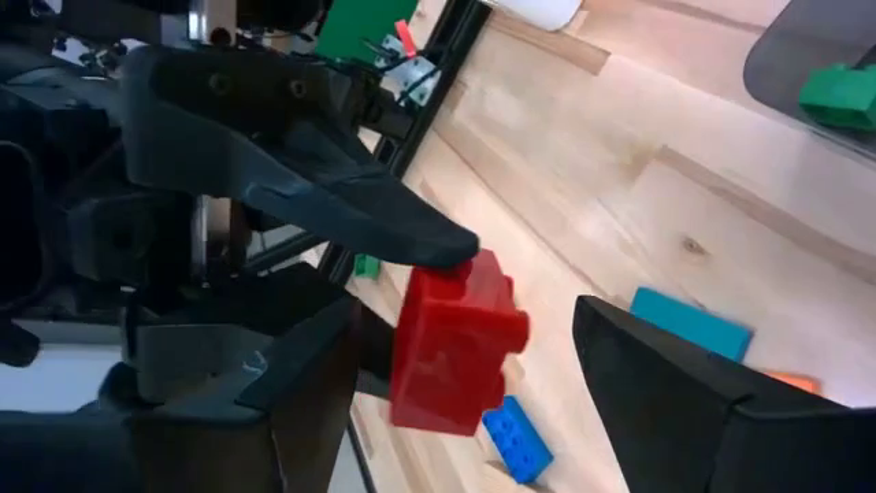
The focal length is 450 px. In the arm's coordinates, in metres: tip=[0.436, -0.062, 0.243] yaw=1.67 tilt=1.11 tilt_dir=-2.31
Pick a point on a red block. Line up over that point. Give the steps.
Red block: at (452, 344)
Where the gripper would land: (807, 373)
Offset right in the image ≈ 0.015 m (measured parallel to the ground, though from here the point appears left of the landing spot)
Offset up in the image ≈ -0.010 m (measured parallel to the ground, though from here the point appears above the landing spot)
Image right, in the arm's axes = (cos(yaw), sin(yaw)) = (cos(1.67), sin(1.67)) = (-0.099, 0.995)
Image up, in the arm's axes = (-sin(yaw), cos(yaw)) = (-0.995, -0.099)
Move = offset right · image right + offset up · image up = 0.015 · (-0.099, 0.995) + (-0.010) · (-0.995, -0.099) = (0.008, 0.016) m
Goal = tip + move = (0.436, -0.062) + (0.008, 0.016) = (0.444, -0.046) m
Length of the move = √(0.008² + 0.016²) = 0.018 m
Lined up before the move (within 0.02 m)? 0.018 < 0.02, so yes
